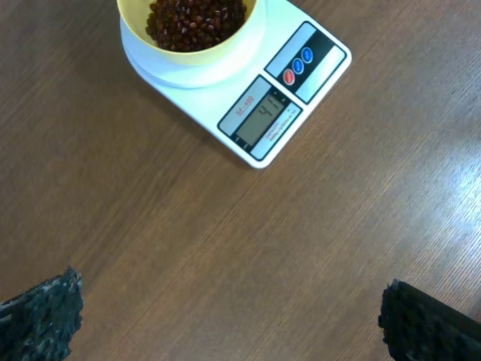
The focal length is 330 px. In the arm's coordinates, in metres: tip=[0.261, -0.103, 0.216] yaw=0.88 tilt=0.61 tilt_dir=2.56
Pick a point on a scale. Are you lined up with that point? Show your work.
Scale: pixel (251, 95)
Where the gripper would land if lowered vertically: (253, 250)
Offset right in the picture ~ -0.002 m
Offset up in the picture ~ 0.149 m
Picture right, in the arm's axes = (cos(yaw), sin(yaw)) = (cos(0.88), sin(0.88)) = (0.637, 0.771)
Picture up, in the arm's axes = (-sin(yaw), cos(yaw)) = (-0.771, 0.637)
Move = offset right * picture right + offset up * picture up = -0.002 * (0.637, 0.771) + 0.149 * (-0.771, 0.637) = (-0.116, 0.093) m
Target = tip + move = (0.261, -0.103) + (-0.116, 0.093) = (0.145, -0.010) m
Length of the move = sqrt((-0.116)**2 + 0.093**2) = 0.149 m
Lined up (within 0.02 m)? 0.149 >= 0.02, so no
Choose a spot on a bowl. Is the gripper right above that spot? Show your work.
Bowl: pixel (206, 58)
Where the gripper would land if lowered vertically: (253, 250)
Offset right in the picture ~ -0.038 m
Offset up in the picture ~ 0.166 m
Picture right, in the arm's axes = (cos(yaw), sin(yaw)) = (cos(0.88), sin(0.88)) = (0.637, 0.771)
Picture up, in the arm's axes = (-sin(yaw), cos(yaw)) = (-0.771, 0.637)
Move = offset right * picture right + offset up * picture up = -0.038 * (0.637, 0.771) + 0.166 * (-0.771, 0.637) = (-0.152, 0.076) m
Target = tip + move = (0.261, -0.103) + (-0.152, 0.076) = (0.109, -0.027) m
Length of the move = sqrt((-0.152)**2 + 0.076**2) = 0.170 m
Lined up (within 0.02 m)? 0.170 >= 0.02, so no
